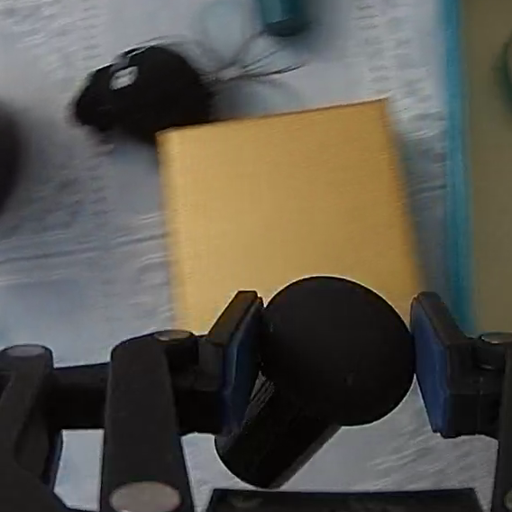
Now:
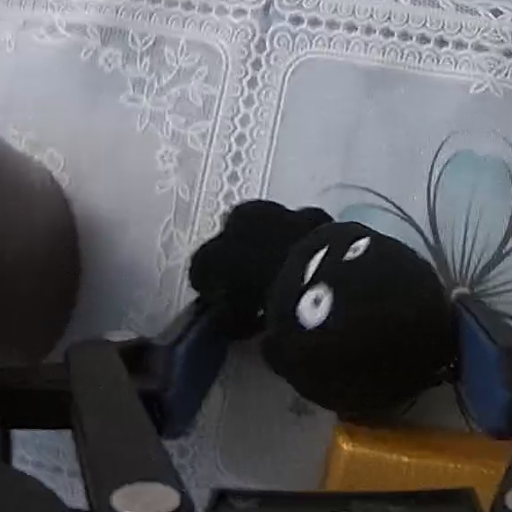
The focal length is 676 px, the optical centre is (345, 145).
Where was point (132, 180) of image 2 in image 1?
[38, 79]
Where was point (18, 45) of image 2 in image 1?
out of view
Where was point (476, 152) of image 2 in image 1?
out of view
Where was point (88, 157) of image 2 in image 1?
[12, 78]
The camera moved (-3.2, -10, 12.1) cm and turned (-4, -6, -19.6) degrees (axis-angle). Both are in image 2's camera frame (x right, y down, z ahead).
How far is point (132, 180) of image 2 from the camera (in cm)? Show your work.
Same point in image 1: (38, 79)
Lens distortion: too large to triangulate
Estimated depth ≈ 17.6 cm
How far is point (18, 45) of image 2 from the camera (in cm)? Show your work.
Same point in image 1: out of view, so can't triangulate
Estimated depth ≈ 18.5 cm
